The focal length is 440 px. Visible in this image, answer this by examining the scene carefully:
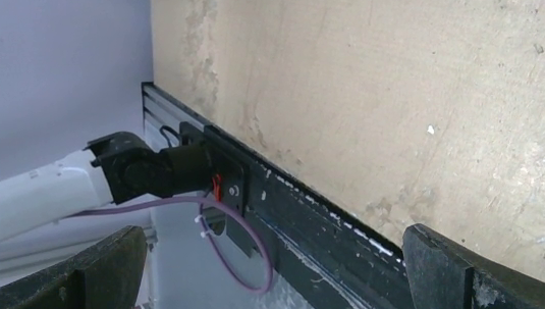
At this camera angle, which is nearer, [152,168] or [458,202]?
[458,202]

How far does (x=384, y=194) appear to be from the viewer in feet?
1.129

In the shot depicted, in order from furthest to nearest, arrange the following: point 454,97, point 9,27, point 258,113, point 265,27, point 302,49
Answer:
point 9,27
point 258,113
point 265,27
point 302,49
point 454,97

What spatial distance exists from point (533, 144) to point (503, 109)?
0.085 ft

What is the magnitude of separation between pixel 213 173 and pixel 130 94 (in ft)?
1.054

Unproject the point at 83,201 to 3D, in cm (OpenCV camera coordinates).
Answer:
(-21.1, 5.3, 49.0)

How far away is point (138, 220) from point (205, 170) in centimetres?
38.8

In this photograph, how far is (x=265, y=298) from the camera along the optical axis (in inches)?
20.67

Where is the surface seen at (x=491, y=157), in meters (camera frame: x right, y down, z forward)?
(0.133, 0.002, 0.264)

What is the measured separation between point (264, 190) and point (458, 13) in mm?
287

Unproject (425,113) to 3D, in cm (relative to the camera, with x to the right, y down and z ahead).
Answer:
(10.4, -2.8, 30.1)

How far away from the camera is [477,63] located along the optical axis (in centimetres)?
26.4

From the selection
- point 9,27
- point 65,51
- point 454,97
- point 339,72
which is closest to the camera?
point 454,97

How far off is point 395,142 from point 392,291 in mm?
119

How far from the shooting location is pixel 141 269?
0.143 m

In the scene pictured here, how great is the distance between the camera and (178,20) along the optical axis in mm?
646

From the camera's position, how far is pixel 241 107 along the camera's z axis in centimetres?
52.2

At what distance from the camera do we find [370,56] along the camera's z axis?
1.105 feet

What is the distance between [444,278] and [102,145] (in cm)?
48.4

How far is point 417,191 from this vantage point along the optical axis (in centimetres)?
31.5

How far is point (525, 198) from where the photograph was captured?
0.814 feet

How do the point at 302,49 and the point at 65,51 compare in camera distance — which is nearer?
the point at 302,49

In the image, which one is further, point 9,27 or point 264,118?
point 9,27
